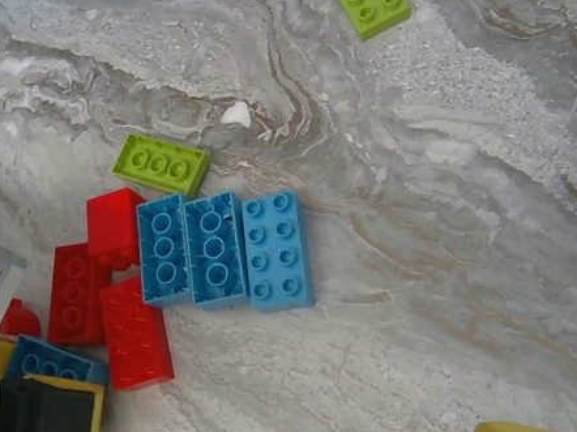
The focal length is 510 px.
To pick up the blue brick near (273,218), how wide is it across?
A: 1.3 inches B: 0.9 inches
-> A
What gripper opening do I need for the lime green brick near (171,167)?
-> 1.2 inches
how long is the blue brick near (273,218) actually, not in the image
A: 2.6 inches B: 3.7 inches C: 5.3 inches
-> A
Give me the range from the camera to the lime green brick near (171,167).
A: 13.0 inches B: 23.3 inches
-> A
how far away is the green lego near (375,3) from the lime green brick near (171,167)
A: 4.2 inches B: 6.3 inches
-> B
